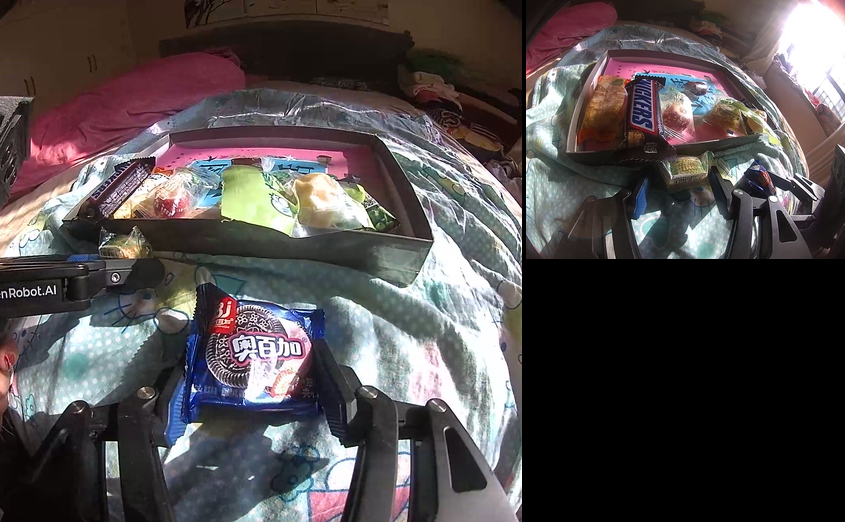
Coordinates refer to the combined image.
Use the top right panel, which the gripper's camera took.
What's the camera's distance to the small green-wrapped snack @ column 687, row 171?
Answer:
9.2 cm
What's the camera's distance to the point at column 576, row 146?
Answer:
7.9 cm
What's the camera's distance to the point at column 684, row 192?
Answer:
10.8 cm
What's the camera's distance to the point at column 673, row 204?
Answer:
9.8 cm
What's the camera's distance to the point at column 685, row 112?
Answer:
12.7 cm
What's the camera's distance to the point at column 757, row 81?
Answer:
110.7 cm
